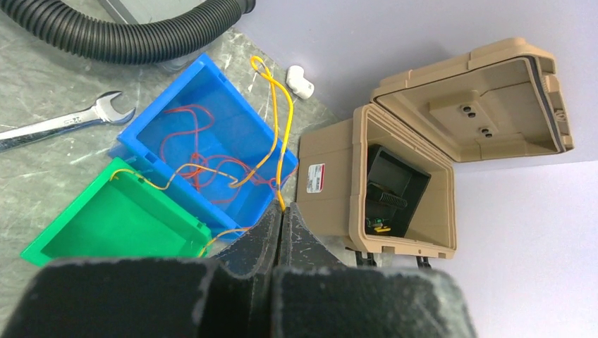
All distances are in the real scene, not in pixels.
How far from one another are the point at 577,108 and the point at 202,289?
77.2 centimetres

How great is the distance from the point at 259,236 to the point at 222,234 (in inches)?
12.29

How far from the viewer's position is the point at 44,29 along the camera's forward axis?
0.990 ft

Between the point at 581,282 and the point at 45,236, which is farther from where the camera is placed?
the point at 581,282

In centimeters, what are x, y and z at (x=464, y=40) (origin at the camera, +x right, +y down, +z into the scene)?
(27.4, -21.6, 49.8)

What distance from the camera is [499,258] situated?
734mm

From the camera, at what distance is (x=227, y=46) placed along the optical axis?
54.0 centimetres

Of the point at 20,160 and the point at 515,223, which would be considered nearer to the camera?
the point at 20,160

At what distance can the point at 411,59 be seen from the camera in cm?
55.9

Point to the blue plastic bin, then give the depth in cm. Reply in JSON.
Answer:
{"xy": [226, 91], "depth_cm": 39.9}

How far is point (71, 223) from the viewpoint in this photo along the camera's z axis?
0.347 meters

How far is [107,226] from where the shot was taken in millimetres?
373

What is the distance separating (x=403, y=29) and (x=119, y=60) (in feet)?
1.387

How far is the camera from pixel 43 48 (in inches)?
13.71

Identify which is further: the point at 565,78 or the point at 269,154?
the point at 565,78

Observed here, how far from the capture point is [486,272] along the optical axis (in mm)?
738

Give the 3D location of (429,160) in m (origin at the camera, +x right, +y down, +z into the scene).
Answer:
(0.320, -0.026, 0.742)

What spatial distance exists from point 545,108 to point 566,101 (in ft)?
0.405
